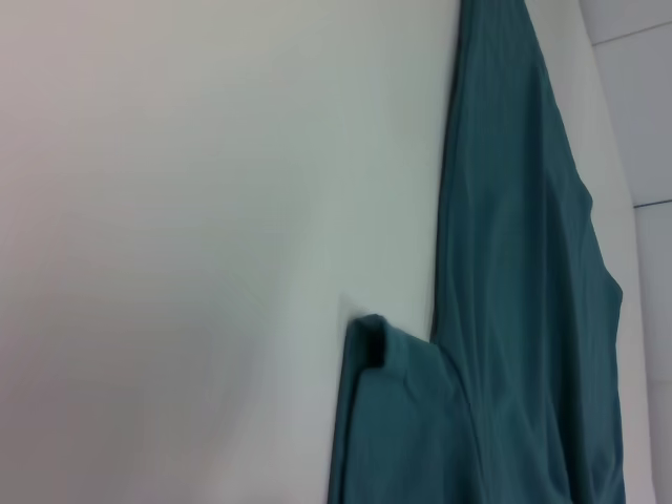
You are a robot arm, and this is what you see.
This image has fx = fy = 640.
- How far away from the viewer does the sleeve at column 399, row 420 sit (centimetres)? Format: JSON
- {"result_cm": 25.3}
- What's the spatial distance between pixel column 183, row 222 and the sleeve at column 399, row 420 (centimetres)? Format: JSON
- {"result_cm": 13.3}
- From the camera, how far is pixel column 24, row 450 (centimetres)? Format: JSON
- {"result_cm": 11.9}
